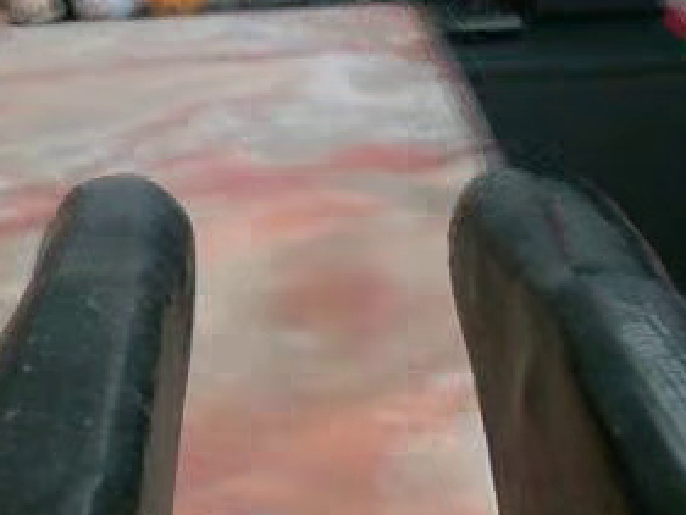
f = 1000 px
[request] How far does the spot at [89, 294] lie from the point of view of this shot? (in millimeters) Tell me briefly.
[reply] About 75 mm from the camera.
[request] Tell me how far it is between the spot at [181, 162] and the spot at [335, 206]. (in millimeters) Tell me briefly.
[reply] Close to 108 mm.
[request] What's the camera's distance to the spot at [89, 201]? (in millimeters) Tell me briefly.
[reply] Depth: 95 mm.
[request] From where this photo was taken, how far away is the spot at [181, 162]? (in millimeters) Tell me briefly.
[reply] About 561 mm.
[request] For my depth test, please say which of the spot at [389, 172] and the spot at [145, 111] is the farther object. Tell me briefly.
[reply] That's the spot at [145, 111].
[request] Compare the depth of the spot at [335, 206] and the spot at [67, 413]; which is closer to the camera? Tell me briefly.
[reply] The spot at [67, 413] is nearer the lens.
